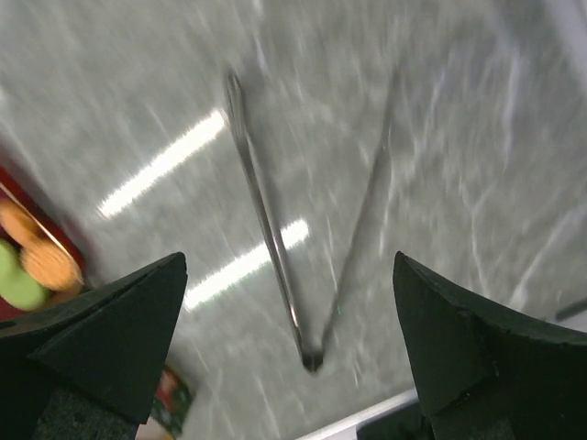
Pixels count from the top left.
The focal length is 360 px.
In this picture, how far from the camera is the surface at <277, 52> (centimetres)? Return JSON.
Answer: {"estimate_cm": 25.9}
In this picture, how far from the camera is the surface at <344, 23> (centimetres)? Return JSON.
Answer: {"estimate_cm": 24.9}
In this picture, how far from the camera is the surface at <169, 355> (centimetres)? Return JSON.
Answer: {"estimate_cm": 36.8}
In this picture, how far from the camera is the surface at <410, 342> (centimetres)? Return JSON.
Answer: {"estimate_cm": 12.5}
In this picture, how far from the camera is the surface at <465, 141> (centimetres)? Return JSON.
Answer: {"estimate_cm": 27.3}
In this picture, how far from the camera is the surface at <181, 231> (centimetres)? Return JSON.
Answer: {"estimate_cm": 31.6}
